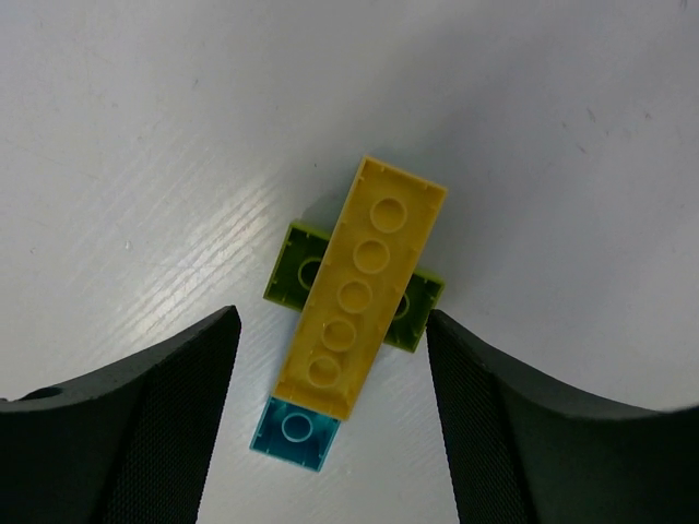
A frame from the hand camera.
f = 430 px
### Give me the range from the camera to the lime green brick located at <292, 269>. Tell me briefly.
The lime green brick located at <292, 269> lies at roughly 15.8 centimetres from the camera.

### Give me the range from the camera to the cyan brick located at <292, 431>. Tell me briefly.
The cyan brick located at <292, 431> lies at roughly 16.7 centimetres from the camera.

### Give me the range from the camera to the point at <399, 241>. Tell me briefly.
The point at <399, 241> lies at roughly 13.3 centimetres from the camera.

### Give me the range from the camera to the long yellow brick located at <359, 287>. Tell me briefly.
The long yellow brick located at <359, 287> lies at roughly 13.6 centimetres from the camera.

### Give me the range from the camera to the point at <116, 198>. Tell me briefly.
The point at <116, 198> lies at roughly 17.3 centimetres from the camera.

### Give me the range from the camera to the point at <126, 365>. Tell me briefly.
The point at <126, 365> lies at roughly 9.3 centimetres from the camera.

### depth check: the point at <386, 168> beyond the point at <498, 83>?
No.

### Give the depth of the point at <609, 276> relative to the camera. Tell me briefly.
In camera coordinates, the point at <609, 276> has a depth of 17.6 centimetres.

